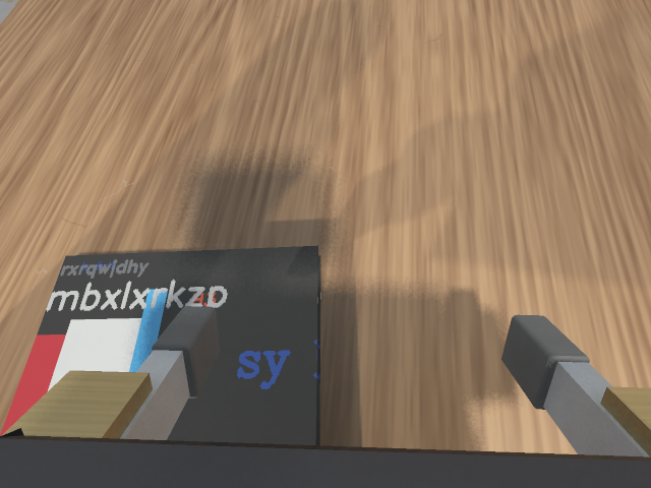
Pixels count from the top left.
how far apart the book at (253, 329) and the surface at (151, 284)
(in cm) Digits only.

5.2

how far apart the surface at (285, 28) and the surface at (42, 140)
(in cm) Digits only.

17.6

how far apart the surface at (629, 20) and the surface at (48, 65)
(in cm) Digits only.

39.3

how far apart the surface at (355, 57) and the surface at (342, 72)
(in cm) Digits only.

1.6

Which lies at the greater depth: the surface at (151, 284) or the surface at (342, 72)?

surface at (342, 72)

what depth is the book at (253, 329) at
(in cm) Digits only.

13.4

Of the surface at (629, 20) and the surface at (48, 65), which one is farther from the camera?

surface at (48, 65)

Tell me how far into the scene the surface at (355, 57) sits, measured from the camera. (in cm) Digits only.

21.6

